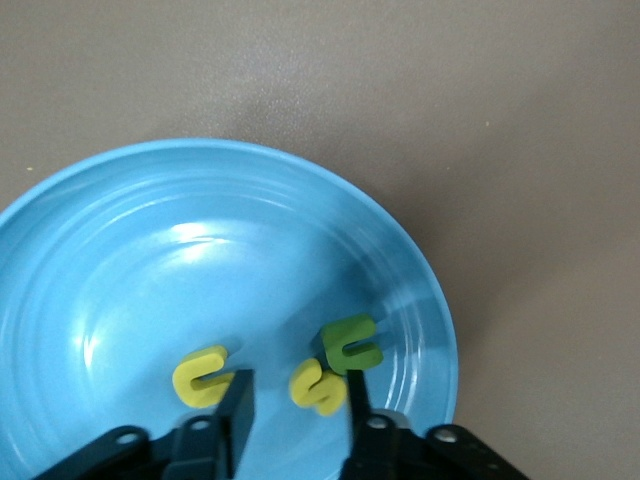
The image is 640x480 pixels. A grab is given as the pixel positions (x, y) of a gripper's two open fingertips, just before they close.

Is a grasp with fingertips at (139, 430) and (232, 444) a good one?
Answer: No

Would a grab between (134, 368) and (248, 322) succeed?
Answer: No

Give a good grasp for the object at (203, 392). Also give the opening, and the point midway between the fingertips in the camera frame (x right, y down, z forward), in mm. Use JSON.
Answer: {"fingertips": [[152, 362], [247, 380]], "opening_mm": 42, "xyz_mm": [-53, 56, 168]}

